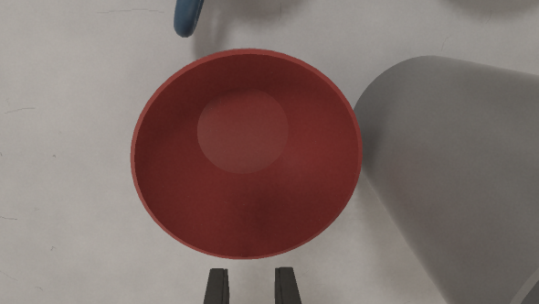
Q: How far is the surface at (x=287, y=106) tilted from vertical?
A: 44°
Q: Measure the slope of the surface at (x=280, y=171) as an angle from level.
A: 48°
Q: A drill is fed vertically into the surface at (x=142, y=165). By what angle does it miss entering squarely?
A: 80°
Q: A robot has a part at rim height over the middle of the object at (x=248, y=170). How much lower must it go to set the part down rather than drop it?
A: 56 millimeters
